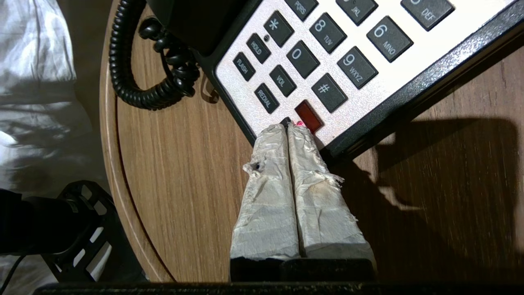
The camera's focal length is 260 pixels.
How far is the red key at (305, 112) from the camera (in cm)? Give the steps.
Real size ≈ 1.5 cm
Edges: (299, 103), (317, 129)
Apparent size = √((317 − 299)² + (129 − 103)²) = 32 px
Distance = focal length × real size / apparent size = 260 × 1.5 / 32 = 12.2 cm
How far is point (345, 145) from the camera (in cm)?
11.4
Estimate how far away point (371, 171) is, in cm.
14.4
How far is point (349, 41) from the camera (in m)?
0.108
